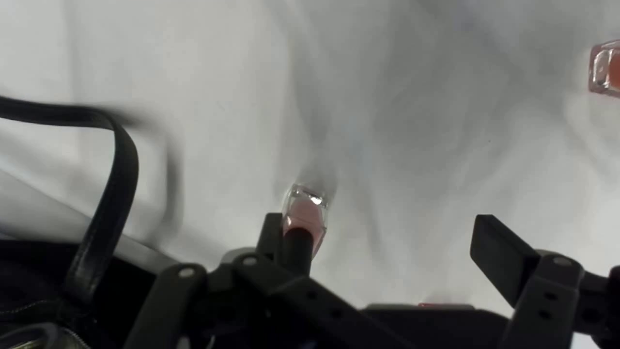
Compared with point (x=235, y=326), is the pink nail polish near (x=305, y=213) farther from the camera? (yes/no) Yes
